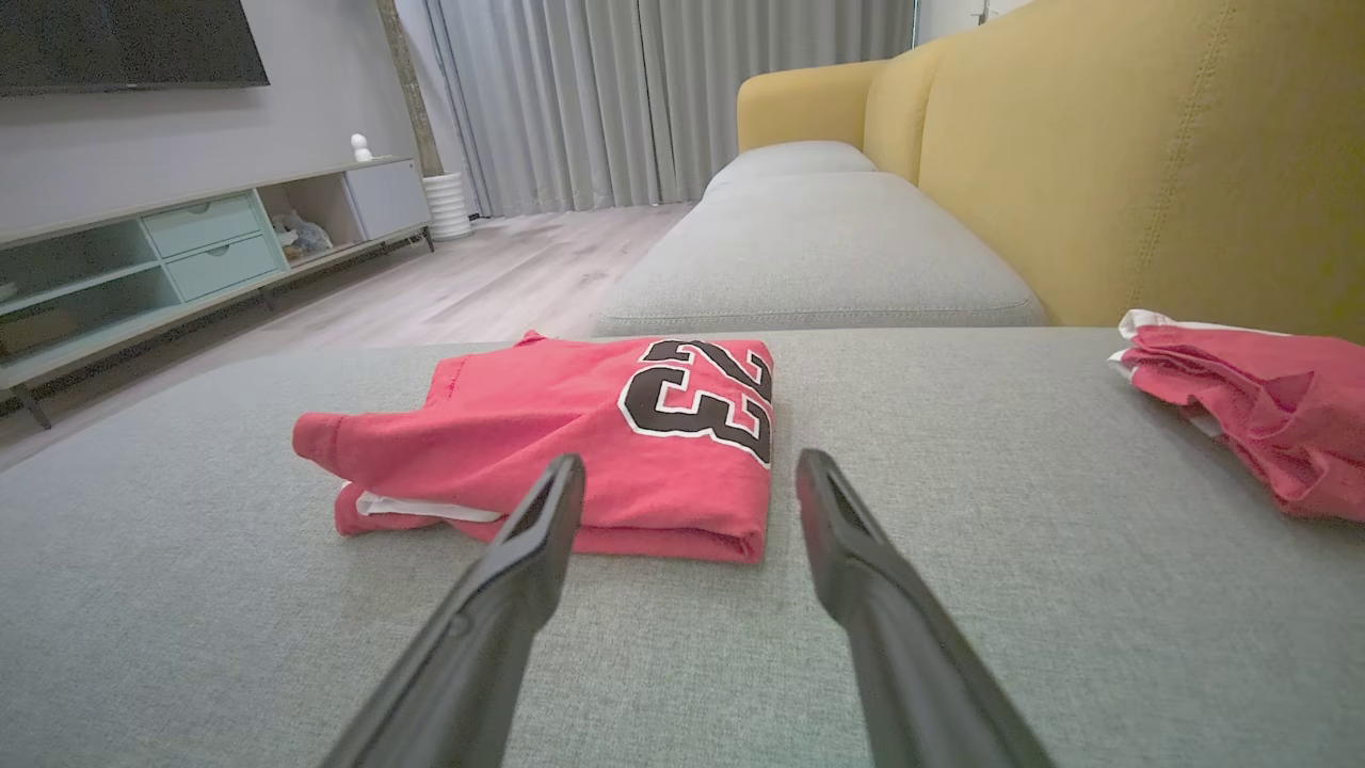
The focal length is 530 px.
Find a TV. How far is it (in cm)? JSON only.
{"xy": [149, 60], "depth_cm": 174.6}
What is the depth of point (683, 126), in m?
3.317
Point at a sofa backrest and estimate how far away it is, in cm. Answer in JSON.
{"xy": [1130, 131], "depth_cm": 47.2}
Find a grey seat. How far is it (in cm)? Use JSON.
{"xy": [1154, 604], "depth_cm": 18.2}
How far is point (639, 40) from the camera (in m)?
3.118
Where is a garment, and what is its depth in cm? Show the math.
Location: (642, 403)
Edge pixels: (293, 433), (770, 452)
Size in pixels = √((770 - 293)² + (452 - 433)²) = 477 px
Actual size ≈ 20.8 cm
Depth = focal length · actual size / size in pixels = 530 · 20.8 / 477 = 23.1 cm
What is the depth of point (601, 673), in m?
0.184
